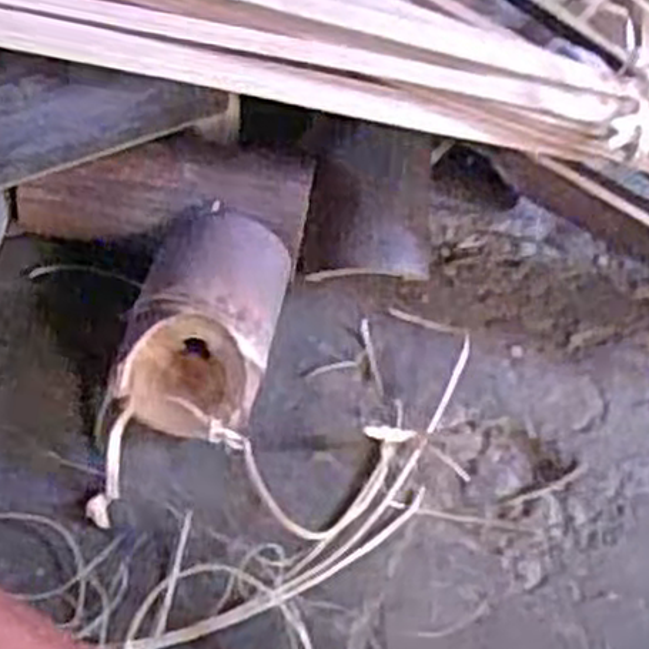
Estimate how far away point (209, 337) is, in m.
0.571
